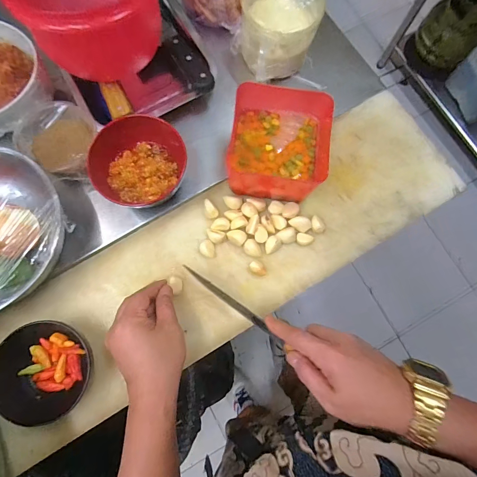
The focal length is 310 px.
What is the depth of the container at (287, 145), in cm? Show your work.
Edges: (288, 87), (272, 199)
Physical size ≈ 15.6 cm
Apparent size = √((288 - 272)² + (199 - 87)²) = 113 px
Distance = focal length · physical size / apparent size = 310 · 15.6 / 113 = 42.8 cm
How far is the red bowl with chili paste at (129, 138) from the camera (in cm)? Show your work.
Edges: (87, 161), (187, 161)
Physical size ≈ 13.8 cm
Apparent size = 187 - 87 = 100 px
Distance = focal length · physical size / apparent size = 310 · 13.8 / 100 = 42.8 cm
